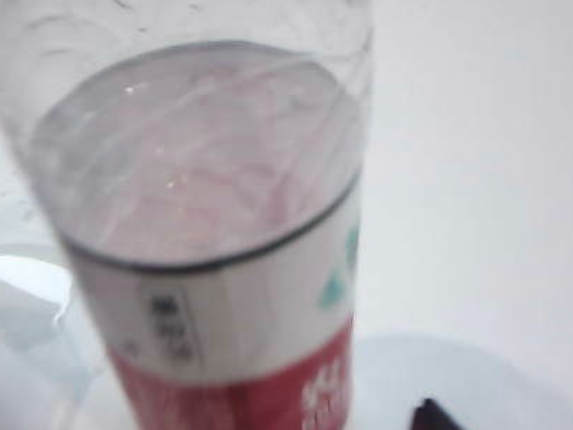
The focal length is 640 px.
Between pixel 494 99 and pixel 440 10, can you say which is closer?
pixel 494 99

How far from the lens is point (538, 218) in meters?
0.27

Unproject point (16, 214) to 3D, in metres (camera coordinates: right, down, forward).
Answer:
(-0.123, 0.000, 0.287)

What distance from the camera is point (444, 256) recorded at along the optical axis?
0.857 feet

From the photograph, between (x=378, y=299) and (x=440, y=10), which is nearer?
(x=378, y=299)

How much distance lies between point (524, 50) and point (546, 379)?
0.20 metres

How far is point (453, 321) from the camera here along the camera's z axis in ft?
0.79

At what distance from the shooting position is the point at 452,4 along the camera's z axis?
0.40 metres

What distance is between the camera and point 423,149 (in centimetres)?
30.5

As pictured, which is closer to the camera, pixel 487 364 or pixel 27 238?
pixel 487 364

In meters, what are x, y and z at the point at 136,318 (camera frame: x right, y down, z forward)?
(-0.027, 0.019, 0.114)

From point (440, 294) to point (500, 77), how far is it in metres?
0.15

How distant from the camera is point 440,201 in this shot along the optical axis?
0.28 metres

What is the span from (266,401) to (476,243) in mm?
157

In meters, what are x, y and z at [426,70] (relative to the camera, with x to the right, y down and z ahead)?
(0.075, -0.079, 0.350)

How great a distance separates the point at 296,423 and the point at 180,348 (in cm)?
4.0

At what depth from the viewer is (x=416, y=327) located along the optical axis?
23.9 cm

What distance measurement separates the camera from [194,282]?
10.5cm

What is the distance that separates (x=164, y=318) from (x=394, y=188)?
0.19 meters

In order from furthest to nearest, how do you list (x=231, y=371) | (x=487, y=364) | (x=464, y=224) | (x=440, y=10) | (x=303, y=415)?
(x=440, y=10), (x=464, y=224), (x=487, y=364), (x=303, y=415), (x=231, y=371)

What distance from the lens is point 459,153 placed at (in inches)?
11.91

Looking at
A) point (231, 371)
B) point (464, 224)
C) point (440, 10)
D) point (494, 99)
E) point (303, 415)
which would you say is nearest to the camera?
point (231, 371)

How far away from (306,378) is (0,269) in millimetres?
180
